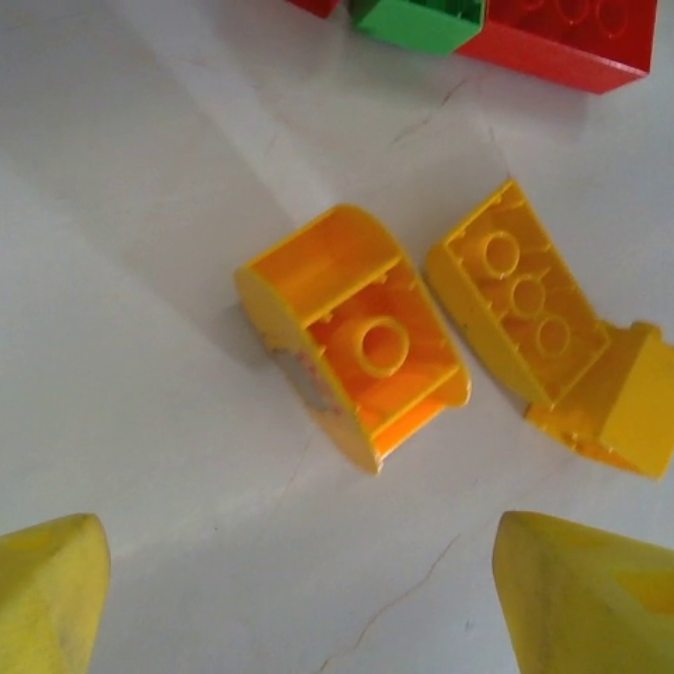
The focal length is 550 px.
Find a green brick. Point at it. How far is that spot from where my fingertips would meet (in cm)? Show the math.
Where the fingertips would meet: pixel (300, 541), depth ~ 9.4 cm
Green brick: pixel (435, 27), depth ~ 15.2 cm
Ahead = object depth - fingertip depth = 15.2 - 9.4 = 5.8 cm
Right of the fingertips ~ 3.9 cm
Down from the fingertips ~ -12.1 cm
Total distance = sqrt(ahead**2 + right**2 + down**2) = sqrt(5.8**2 + 3.9**2 + (-12.1)**2) = 14.0 cm
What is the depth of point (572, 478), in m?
0.200
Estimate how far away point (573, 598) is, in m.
0.069
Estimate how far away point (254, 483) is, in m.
0.160
